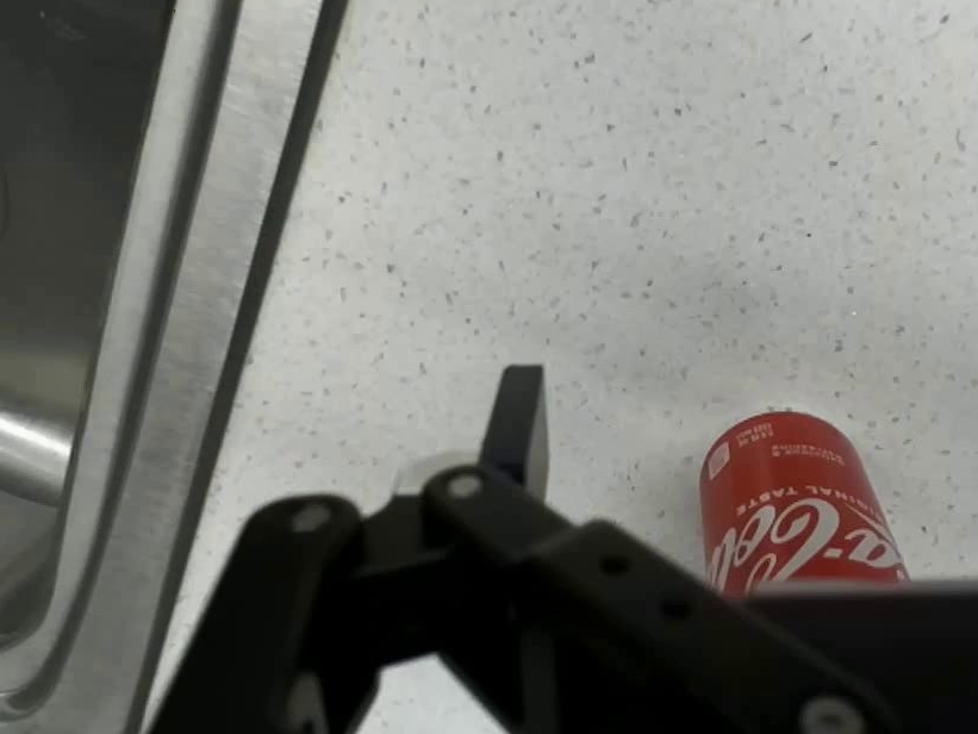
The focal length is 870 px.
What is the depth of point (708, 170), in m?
0.271
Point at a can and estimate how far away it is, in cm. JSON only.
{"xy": [792, 496], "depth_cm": 25.6}
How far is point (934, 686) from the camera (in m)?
0.084
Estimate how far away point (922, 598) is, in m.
0.097
